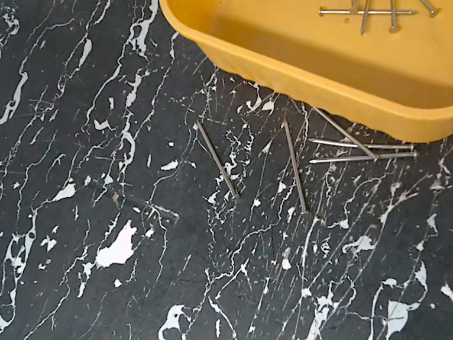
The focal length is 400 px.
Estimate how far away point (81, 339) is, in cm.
30.9
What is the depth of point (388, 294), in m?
0.261
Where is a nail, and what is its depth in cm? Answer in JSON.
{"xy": [197, 121], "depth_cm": 33.0}
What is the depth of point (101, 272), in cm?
31.8
